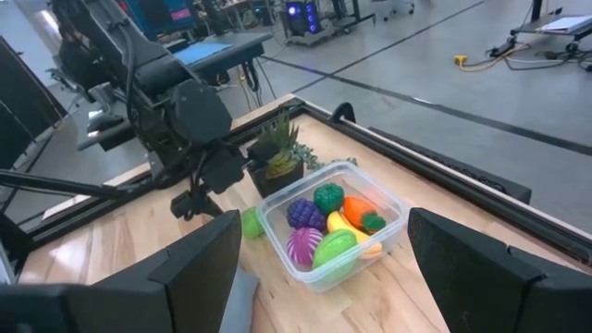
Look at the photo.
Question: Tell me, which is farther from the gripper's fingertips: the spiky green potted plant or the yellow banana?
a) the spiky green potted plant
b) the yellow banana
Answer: a)

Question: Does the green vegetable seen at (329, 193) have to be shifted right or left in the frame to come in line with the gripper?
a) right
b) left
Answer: b)

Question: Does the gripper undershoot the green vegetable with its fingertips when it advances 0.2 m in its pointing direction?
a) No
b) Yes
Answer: b)

